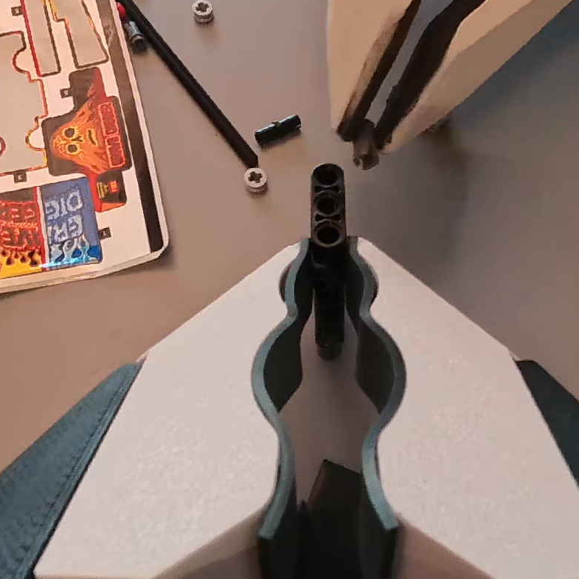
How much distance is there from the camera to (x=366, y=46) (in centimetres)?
11.1

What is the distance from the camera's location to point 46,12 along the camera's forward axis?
8.73 inches

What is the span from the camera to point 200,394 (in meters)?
0.089

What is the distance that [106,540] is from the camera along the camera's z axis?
0.068 m

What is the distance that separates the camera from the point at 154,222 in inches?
7.51

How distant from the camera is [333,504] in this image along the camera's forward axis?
0.158 metres

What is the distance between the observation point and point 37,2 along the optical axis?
8.79 inches

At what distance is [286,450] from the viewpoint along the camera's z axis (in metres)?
0.079
